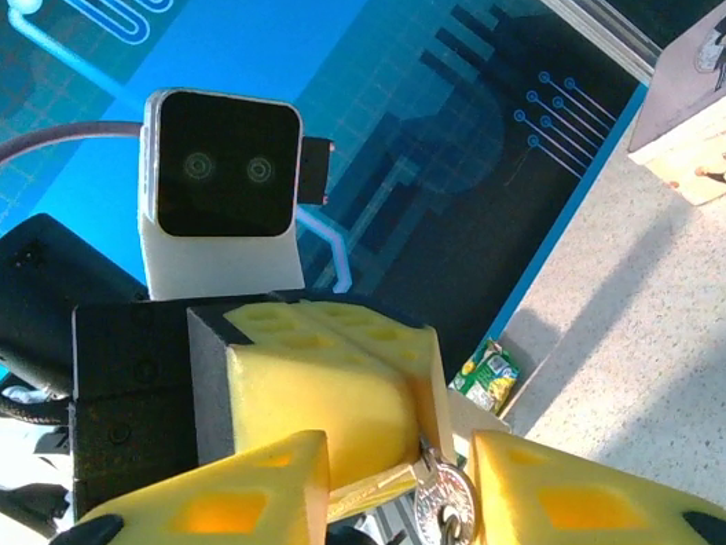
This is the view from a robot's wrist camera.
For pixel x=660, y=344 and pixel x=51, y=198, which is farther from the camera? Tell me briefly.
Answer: Pixel x=51, y=198, by depth.
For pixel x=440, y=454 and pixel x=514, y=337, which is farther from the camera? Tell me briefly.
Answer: Pixel x=514, y=337, by depth.
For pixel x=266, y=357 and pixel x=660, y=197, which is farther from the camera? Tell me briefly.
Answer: Pixel x=660, y=197, by depth.
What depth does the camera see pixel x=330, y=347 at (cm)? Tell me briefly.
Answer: Its depth is about 10.8 cm.
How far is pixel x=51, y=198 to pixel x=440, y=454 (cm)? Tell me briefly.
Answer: ~75.9 cm
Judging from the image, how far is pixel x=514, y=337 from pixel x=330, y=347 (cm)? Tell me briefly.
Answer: Approximately 61.2 cm.
